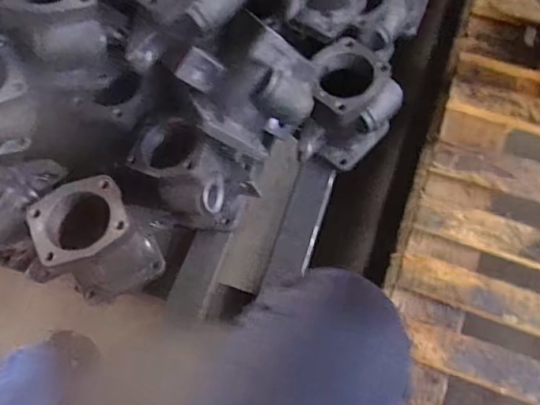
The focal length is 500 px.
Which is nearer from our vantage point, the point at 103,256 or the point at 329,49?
the point at 103,256

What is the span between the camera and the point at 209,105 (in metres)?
0.59

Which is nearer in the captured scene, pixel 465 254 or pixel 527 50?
pixel 465 254

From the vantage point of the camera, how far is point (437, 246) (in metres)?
0.69

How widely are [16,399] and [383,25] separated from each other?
617mm

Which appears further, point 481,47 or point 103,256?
point 481,47

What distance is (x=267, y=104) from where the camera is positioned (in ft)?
1.87

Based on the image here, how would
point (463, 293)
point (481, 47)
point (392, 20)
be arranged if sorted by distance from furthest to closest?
point (481, 47) → point (392, 20) → point (463, 293)

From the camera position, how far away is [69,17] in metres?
0.53

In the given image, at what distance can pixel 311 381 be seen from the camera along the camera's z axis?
30.5cm

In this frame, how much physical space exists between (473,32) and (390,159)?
0.25 m

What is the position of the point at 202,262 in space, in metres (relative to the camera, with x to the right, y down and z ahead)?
(-0.090, 0.080, 0.681)

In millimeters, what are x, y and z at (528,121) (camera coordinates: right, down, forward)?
(395, -124, 753)

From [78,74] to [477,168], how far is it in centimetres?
55.3

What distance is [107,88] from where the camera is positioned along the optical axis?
65.6cm

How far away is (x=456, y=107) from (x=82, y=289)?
59.9 centimetres

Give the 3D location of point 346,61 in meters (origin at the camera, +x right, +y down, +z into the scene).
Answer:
(0.107, -0.196, 0.694)

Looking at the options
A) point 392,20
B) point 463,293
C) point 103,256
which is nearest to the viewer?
point 103,256

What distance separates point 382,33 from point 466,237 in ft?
1.02

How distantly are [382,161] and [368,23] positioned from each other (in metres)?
0.30

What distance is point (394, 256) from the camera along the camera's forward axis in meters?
0.76

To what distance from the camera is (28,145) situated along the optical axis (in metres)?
0.67

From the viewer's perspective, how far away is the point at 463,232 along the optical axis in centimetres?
68.2
